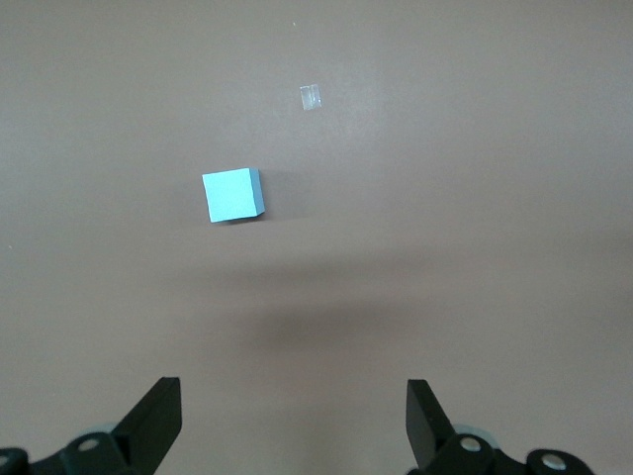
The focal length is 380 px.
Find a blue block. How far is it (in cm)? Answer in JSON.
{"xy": [233, 190], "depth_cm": 48.1}
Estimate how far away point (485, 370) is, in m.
0.572
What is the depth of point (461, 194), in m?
0.530
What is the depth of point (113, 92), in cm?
51.2
